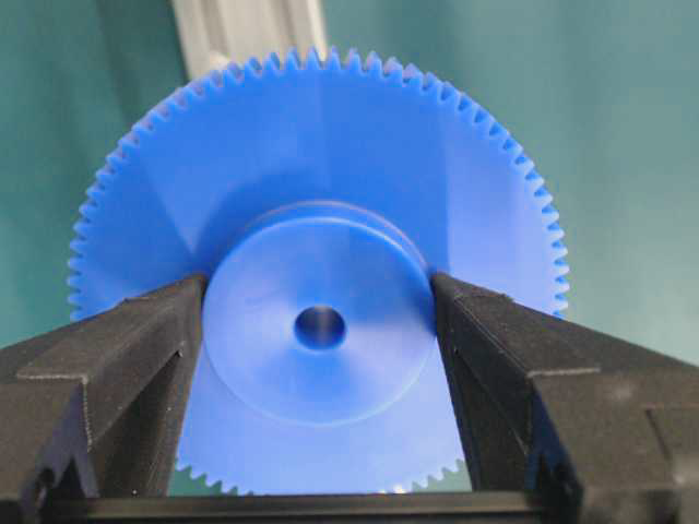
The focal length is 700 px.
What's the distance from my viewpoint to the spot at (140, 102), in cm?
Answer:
32.7 cm.
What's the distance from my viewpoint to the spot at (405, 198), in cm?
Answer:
16.1 cm.
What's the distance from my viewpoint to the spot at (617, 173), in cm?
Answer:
31.4 cm.
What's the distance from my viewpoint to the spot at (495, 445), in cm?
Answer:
12.1 cm.
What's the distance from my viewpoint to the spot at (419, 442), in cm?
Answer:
18.0 cm.
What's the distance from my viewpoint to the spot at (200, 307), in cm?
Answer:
16.2 cm.
